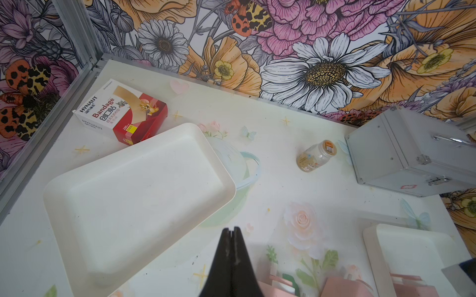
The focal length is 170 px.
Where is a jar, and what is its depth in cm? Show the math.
Pixel: (316, 156)
Endpoints: (298, 166), (334, 145)
Size in the image = √((334 - 298)² + (166 - 145)²) = 42 px
Actual size ≈ 10.2 cm
Depth = focal length · actual size / size in the image = 170 · 10.2 / 42 = 41.3 cm
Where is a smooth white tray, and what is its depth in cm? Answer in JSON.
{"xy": [404, 251], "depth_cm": 43.3}
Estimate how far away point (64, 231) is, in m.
0.255
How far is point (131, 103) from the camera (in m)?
0.355
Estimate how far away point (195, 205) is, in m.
0.339
